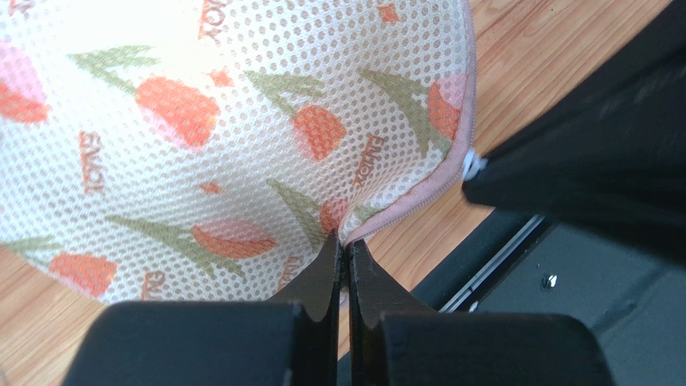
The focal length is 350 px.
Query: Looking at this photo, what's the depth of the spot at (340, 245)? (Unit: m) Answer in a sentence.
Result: Measured from the camera, the spot at (340, 245) is 0.126 metres away.
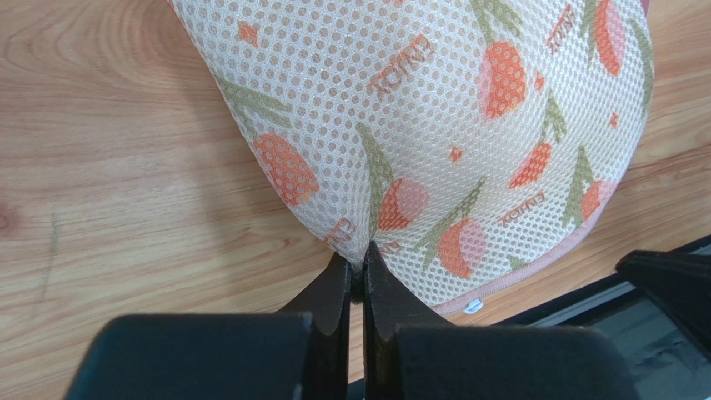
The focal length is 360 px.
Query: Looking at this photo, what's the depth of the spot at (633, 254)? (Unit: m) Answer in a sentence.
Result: Measured from the camera, the spot at (633, 254) is 0.194 metres away.
